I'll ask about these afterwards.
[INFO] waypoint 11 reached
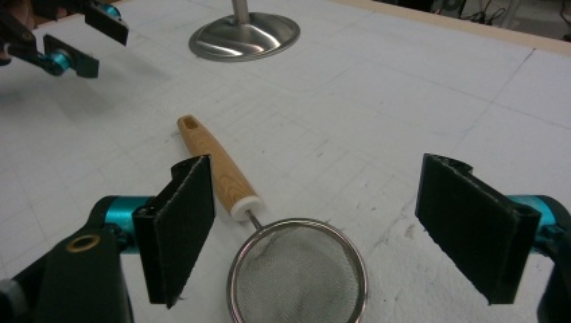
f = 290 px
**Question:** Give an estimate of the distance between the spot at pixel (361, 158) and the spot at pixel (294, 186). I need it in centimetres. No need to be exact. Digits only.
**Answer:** 6

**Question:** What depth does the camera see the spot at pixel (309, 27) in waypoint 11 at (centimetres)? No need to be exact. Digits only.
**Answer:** 40

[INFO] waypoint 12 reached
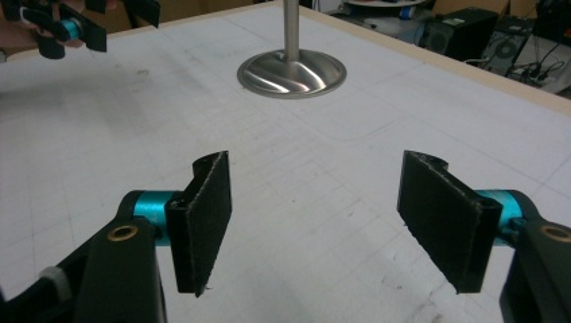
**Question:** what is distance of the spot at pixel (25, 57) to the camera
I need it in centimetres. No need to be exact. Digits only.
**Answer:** 46

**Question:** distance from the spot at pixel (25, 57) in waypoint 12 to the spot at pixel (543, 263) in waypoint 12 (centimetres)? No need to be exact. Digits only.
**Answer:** 64

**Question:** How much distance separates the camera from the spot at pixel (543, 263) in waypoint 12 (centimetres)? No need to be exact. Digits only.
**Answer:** 5

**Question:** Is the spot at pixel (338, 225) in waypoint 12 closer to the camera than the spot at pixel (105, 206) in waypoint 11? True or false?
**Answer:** False

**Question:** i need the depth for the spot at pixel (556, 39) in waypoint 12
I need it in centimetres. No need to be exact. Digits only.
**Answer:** 221

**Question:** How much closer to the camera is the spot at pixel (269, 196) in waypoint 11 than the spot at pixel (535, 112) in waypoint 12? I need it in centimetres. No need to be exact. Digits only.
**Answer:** 12

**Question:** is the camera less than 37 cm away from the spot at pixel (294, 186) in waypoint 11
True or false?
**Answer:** True

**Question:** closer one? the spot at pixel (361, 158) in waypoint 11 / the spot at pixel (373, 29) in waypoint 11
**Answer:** spot at pixel (361, 158) in waypoint 11

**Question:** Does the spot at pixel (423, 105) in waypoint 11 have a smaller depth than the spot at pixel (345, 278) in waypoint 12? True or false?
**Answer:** False

